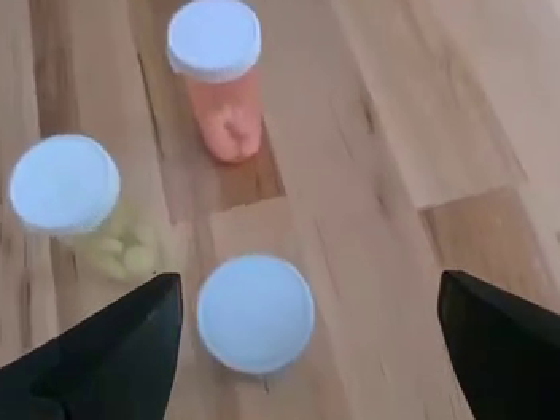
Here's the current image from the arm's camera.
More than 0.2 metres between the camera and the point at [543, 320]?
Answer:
No.
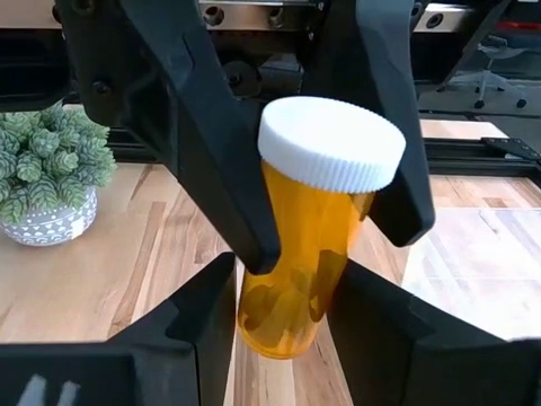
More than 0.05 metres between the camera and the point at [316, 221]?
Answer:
Yes.
